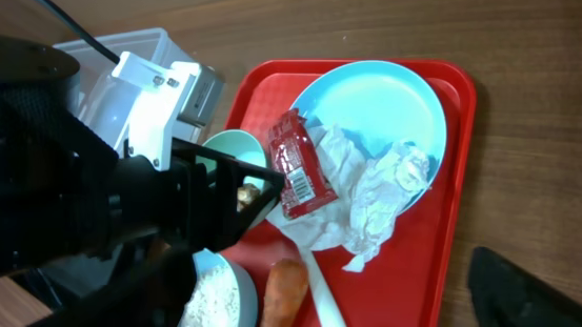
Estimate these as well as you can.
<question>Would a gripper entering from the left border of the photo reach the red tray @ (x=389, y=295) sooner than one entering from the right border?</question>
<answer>No.</answer>
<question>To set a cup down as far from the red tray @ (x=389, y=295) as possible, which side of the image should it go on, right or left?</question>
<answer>Left.</answer>
